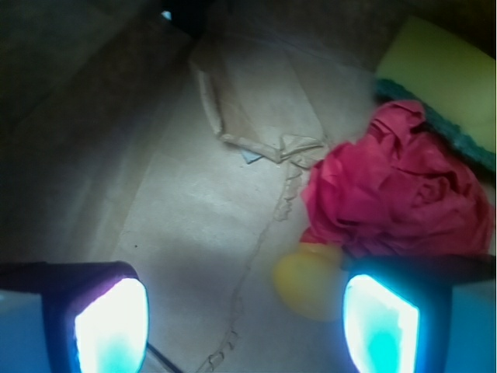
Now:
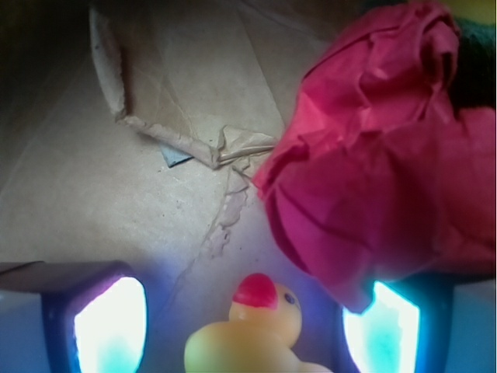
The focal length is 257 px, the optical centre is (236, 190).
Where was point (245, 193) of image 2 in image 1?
[300, 177]
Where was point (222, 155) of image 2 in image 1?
[283, 153]
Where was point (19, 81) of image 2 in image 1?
[137, 113]
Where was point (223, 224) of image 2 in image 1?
[286, 199]
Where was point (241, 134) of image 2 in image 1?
[295, 138]
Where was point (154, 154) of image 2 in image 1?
[237, 156]
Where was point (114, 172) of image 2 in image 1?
[213, 169]
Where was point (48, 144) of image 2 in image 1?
[166, 155]
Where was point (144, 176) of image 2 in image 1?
[233, 171]
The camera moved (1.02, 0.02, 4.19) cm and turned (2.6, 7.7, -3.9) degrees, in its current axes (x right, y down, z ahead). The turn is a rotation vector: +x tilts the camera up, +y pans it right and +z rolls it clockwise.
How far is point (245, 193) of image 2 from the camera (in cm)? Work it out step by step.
Match in image 1: (300, 177)
Lens distortion: small
Corrected for the turn = (300, 177) rotated by (-2.6, -7.7, 3.9) degrees = (265, 192)
Disparity in x = 265 - 245 = 20 px
Pixels from centre = 265 - 236 = 29 px
Depth = (focal length * move right - pixels from centre * move ahead) / disparity = (257 * 1.02 - 29 * 4.19) / 20 = (262.14 - 121.51) / 20 = 140.63 / 20 = 7.0 cm
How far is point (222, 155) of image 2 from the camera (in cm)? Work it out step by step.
Match in image 1: (283, 153)
Lens distortion: small
Corrected for the turn = (283, 153) rotated by (-2.6, -7.7, 3.9) degrees = (250, 167)
Disparity in x = 250 - 222 = 28 px
Pixels from centre = 250 - 236 = 14 px
Depth = (focal length * move right - pixels from centre * move ahead) / disparity = (257 * 1.02 - 14 * 4.19) / 28 = (262.14 - 58.66) / 28 = 203.48 / 28 = 7.3 cm
